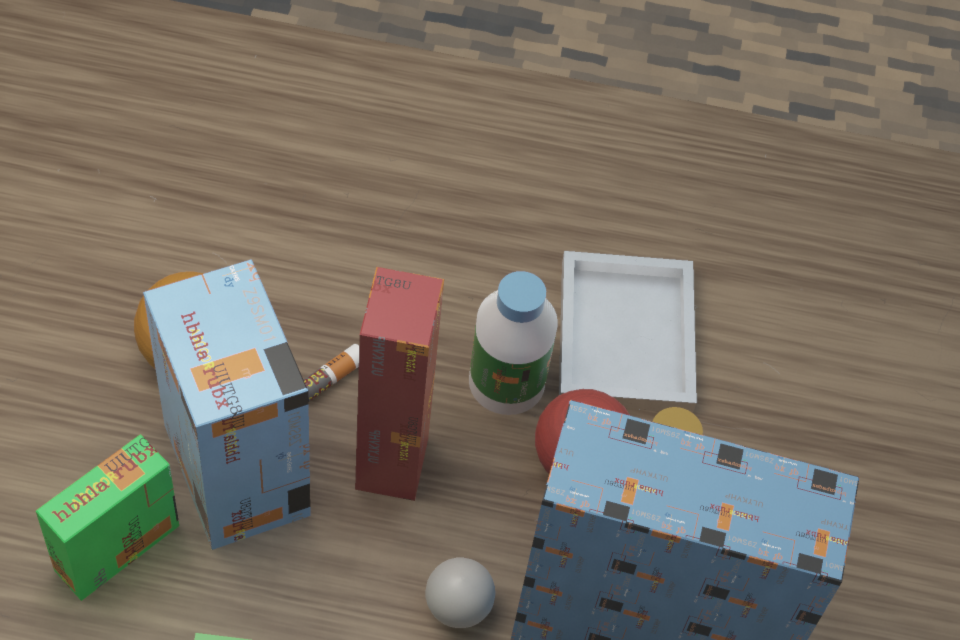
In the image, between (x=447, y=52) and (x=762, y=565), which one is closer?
(x=762, y=565)

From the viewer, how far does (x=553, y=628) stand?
1052 mm

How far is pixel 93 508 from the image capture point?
1.022 metres

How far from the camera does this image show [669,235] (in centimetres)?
126.2

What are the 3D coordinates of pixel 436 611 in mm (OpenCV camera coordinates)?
(-26, 176, 1066)

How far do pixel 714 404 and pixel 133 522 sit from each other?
1.295 ft

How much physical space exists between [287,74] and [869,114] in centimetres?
123.3

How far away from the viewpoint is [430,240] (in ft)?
4.084

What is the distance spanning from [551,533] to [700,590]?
0.289 feet

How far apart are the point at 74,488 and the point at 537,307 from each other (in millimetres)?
298

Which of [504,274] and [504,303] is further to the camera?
[504,274]

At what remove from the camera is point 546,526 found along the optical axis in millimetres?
946

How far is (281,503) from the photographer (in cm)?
109.1

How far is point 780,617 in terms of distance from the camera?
0.961 meters

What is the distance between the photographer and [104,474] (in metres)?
1.035

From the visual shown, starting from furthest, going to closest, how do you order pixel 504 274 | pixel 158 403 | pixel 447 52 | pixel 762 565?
pixel 447 52, pixel 504 274, pixel 158 403, pixel 762 565

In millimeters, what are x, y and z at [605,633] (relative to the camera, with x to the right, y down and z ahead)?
(74, 185, 1038)
